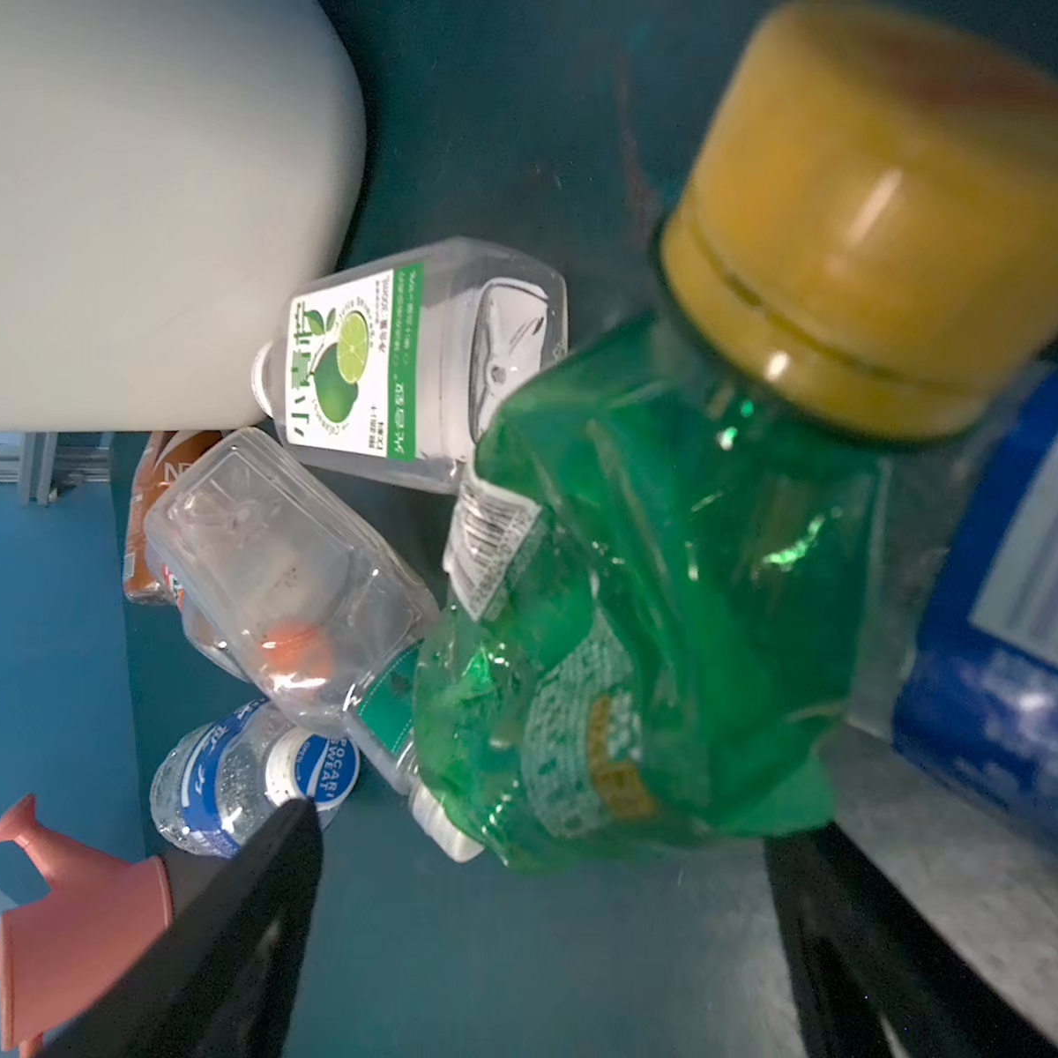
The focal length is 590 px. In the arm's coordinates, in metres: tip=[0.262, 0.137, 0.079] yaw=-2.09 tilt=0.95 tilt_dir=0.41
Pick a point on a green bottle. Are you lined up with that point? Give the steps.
Green bottle: at (920, 204)
Going straight down, the gripper lands at: (526, 826)
Error right in the image ~ 0.062 m
Error up in the image ~ 0.065 m
Image right, in the arm's axes = (cos(yaw), sin(yaw)) = (cos(-2.09), sin(-2.09)) = (-0.496, -0.868)
Image up, in the arm's axes = (-sin(yaw), cos(yaw)) = (0.868, -0.496)
Move = error right * image right + error up * image up = 0.062 * (-0.496, -0.868) + 0.065 * (0.868, -0.496) = (0.026, -0.086) m
New position = tip + move = (0.262, 0.137) + (0.026, -0.086) = (0.288, 0.051) m
Distance to move = sqrt(0.026**2 + (-0.086)**2) = 0.090 m
Lined up (within 0.02 m)? 0.090 >= 0.02, so no
